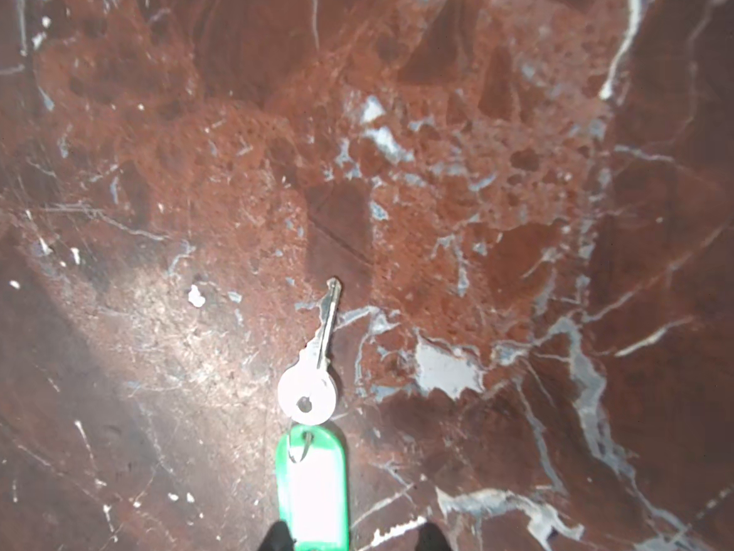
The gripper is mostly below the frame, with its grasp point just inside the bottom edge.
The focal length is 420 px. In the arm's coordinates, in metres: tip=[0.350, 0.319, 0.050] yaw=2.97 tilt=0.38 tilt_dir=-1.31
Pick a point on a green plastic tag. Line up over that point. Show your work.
Green plastic tag: pixel (311, 459)
Spot straight below the gripper: (364, 457)
Gap right in the image ~ -0.016 m
Gap up in the image ~ 0.000 m
Image right, in the arm's axes = (cos(yaw), sin(yaw)) = (cos(2.97), sin(2.97)) = (-0.985, 0.171)
Image up, in the arm's axes = (-sin(yaw), cos(yaw)) = (-0.171, -0.985)
Move = gap right * image right + gap up * image up = -0.016 * (-0.985, 0.171) + 0.000 * (-0.171, -0.985) = (0.016, -0.003) m
New position = tip + move = (0.350, 0.319) + (0.016, -0.003) = (0.366, 0.316) m
Distance to move = sqrt(0.016**2 + (-0.003)**2) = 0.016 m
Lined up already (within 0.02 m)? 0.016 < 0.02, so yes
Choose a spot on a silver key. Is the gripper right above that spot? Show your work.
Silver key: pixel (307, 391)
Spot straight below the gripper: (364, 457)
Gap right in the image ~ -0.017 m
Gap up in the image ~ 0.020 m
Image right, in the arm's axes = (cos(yaw), sin(yaw)) = (cos(2.97), sin(2.97)) = (-0.985, 0.171)
Image up, in the arm's axes = (-sin(yaw), cos(yaw)) = (-0.171, -0.985)
Move = gap right * image right + gap up * image up = -0.017 * (-0.985, 0.171) + 0.020 * (-0.171, -0.985) = (0.013, -0.023) m
New position = tip + move = (0.350, 0.319) + (0.013, -0.023) = (0.363, 0.296) m
Distance to move = sqrt(0.013**2 + (-0.023)**2) = 0.026 m
Lined up (within 0.02 m)? 0.026 >= 0.02, so no
